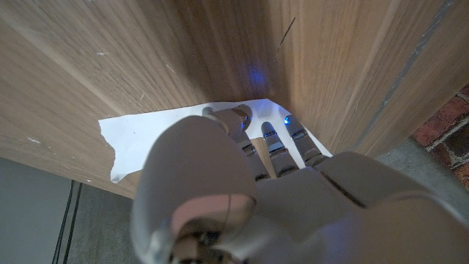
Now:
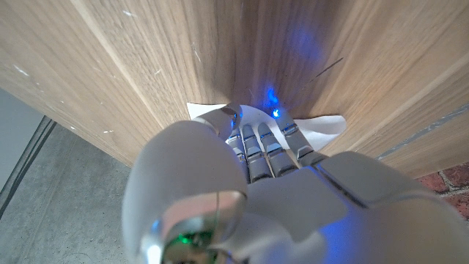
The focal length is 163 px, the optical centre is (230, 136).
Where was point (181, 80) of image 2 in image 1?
[164, 96]
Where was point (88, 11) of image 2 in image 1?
[70, 64]
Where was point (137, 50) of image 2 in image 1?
[119, 83]
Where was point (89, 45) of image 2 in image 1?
[79, 95]
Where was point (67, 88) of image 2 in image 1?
[73, 142]
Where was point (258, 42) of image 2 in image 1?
[215, 34]
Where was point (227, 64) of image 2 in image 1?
[198, 65]
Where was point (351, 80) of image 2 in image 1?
[313, 34]
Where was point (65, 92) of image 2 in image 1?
[73, 146]
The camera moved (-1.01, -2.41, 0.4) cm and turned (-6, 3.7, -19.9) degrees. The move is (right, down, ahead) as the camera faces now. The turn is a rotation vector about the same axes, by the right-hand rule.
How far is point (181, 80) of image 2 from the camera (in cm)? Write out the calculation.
In image 1: (164, 96)
Lens distortion: small
With the camera's turn undone = (164, 96) rotated by (6, -3.7, 19.9) degrees = (171, 53)
Disparity in y = 53 - 80 = -27 px
Pixels from centre = 53 - 136 = -83 px
Depth = (focal length * move down - pixels from centre * move ahead) / disparity = (163 * (-2.41) - (-83) * 0.4) / (-27) = (-392.83 - (-33.2)) / (-27) = -359.63 / (-27) = 13.3 cm
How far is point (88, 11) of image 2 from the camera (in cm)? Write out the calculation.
In image 1: (70, 64)
Lens distortion: small, but non-square pixels can throw off triangulation
Estimated depth: about 8.8 cm
